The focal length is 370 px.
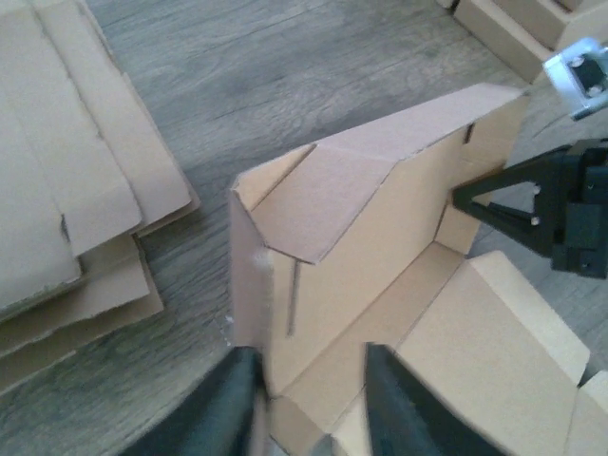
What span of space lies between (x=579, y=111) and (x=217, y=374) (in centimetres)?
24.0

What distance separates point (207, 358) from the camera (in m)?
0.279

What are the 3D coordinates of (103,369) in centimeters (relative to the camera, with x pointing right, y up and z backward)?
(-14.9, -10.0, -26.8)

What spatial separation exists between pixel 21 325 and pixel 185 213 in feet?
0.441

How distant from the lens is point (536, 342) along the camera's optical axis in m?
0.292

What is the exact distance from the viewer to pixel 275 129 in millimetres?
373

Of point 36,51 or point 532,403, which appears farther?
point 36,51

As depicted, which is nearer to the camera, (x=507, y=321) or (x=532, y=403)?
(x=532, y=403)

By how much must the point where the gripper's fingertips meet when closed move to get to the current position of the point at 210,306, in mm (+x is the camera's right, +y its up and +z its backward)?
(-78, -25, -200)

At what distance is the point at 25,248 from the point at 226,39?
29.5 centimetres

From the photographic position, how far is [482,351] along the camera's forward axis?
0.265 m

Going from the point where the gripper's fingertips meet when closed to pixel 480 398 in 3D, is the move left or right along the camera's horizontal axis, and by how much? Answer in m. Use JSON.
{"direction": "right", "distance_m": 0.114}

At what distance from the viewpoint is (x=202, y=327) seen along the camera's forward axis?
0.288m

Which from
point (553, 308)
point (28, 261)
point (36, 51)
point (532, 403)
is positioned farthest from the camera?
point (36, 51)

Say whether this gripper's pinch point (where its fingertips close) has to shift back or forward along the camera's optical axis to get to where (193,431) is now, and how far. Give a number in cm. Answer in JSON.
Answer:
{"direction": "back", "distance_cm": 4.0}

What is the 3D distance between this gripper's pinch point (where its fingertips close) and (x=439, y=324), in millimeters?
185

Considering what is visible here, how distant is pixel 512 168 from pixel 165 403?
0.290 m

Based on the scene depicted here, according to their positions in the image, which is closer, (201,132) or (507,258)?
(507,258)

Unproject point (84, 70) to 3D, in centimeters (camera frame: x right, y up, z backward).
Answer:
(-22.4, 16.1, -36.9)

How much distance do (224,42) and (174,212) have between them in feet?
0.755

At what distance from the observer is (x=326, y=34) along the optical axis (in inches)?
17.24

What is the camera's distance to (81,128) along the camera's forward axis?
340mm

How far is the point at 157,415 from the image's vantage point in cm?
26.0

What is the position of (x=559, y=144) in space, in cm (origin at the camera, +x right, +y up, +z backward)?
(27.5, 9.5, -40.4)

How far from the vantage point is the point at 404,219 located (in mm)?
239

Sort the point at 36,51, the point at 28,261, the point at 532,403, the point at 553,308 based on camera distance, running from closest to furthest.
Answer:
1. the point at 532,403
2. the point at 28,261
3. the point at 553,308
4. the point at 36,51

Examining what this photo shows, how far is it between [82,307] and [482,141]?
0.973 feet
